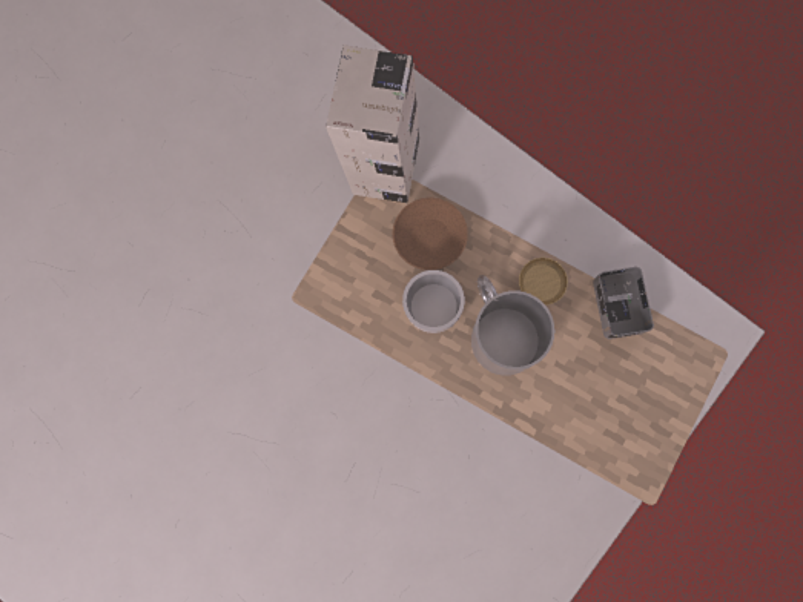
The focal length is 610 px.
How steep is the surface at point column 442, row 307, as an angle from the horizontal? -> 0 deg
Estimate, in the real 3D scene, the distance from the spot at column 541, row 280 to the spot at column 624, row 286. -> 111 mm
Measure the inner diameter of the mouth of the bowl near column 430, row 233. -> 94 mm
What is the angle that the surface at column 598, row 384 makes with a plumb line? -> 90 deg
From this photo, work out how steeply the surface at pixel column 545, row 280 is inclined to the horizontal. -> 0 deg
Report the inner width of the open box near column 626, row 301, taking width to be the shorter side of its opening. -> 53 mm
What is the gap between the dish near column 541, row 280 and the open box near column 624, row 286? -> 36 mm
